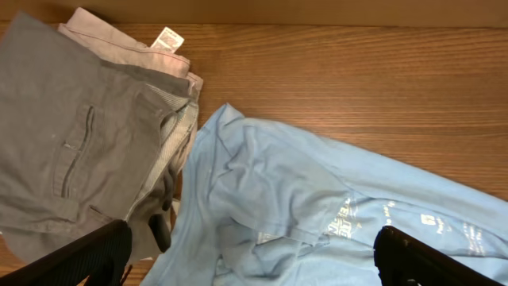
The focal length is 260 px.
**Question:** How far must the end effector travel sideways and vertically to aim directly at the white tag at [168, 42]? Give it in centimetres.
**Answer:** 14 to the left / 4 up

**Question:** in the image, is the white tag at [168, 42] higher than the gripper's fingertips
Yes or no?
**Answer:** Yes.

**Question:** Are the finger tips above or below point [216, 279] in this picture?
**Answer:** Above.

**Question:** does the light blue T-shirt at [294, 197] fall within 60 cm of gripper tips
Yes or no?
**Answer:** Yes.

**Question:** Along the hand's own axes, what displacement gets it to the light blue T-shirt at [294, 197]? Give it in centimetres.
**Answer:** 6 to the right / 16 down / 23 forward

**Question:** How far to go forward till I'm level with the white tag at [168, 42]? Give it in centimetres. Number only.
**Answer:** 36

